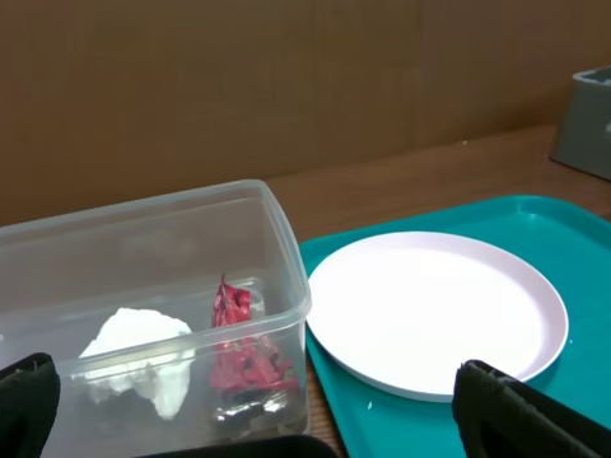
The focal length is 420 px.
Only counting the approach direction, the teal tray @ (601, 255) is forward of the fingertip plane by 24.4 centimeters.
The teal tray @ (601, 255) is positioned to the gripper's right.
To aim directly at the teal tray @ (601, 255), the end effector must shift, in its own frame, down.
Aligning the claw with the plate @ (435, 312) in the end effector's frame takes 14.1 centimeters to the right and 12.9 centimeters down.
